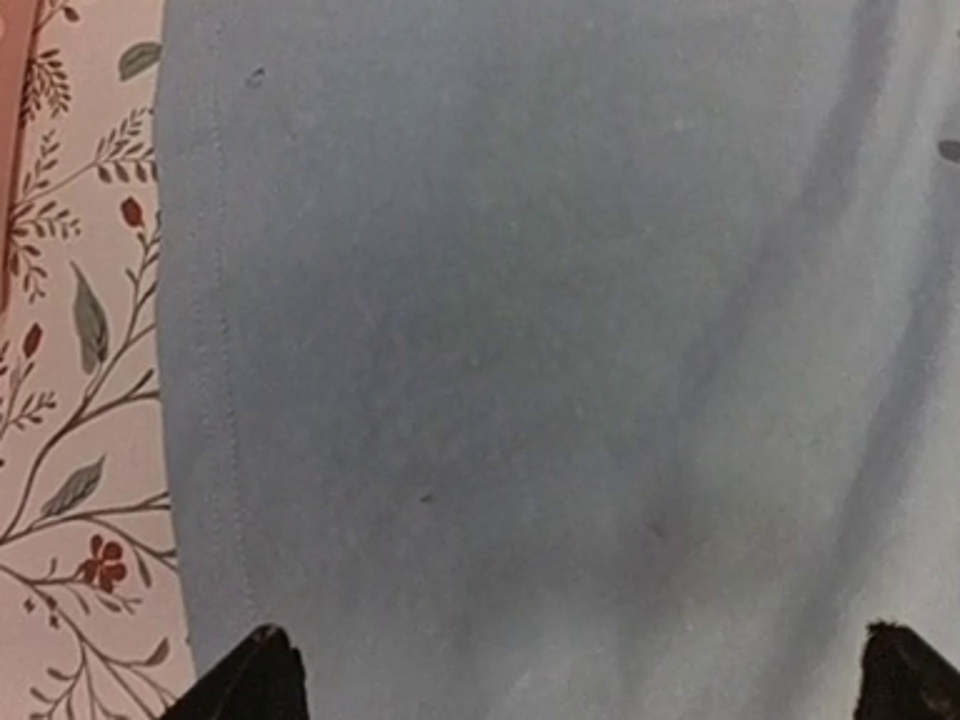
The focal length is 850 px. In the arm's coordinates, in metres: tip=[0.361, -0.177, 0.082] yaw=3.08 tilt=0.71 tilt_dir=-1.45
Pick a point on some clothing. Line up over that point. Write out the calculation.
Clothing: at (771, 138)
Spot straight below the gripper: (641, 581)
Error right in the image ≈ 0.031 m
Error up in the image ≈ 0.096 m
Image right, in the arm's axes = (cos(yaw), sin(yaw)) = (cos(3.08), sin(3.08)) = (-0.998, 0.062)
Image up, in the arm's axes = (-sin(yaw), cos(yaw)) = (-0.062, -0.998)
Move = error right · image right + error up · image up = 0.031 · (-0.998, 0.062) + 0.096 · (-0.062, -0.998) = (-0.037, -0.094) m
Goal = tip + move = (0.361, -0.177) + (-0.037, -0.094) = (0.324, -0.271) m
Distance to move = √((-0.037)² + (-0.094)²) = 0.101 m
Lined up already (within 0.02 m)? 0.101 ≥ 0.02, so no
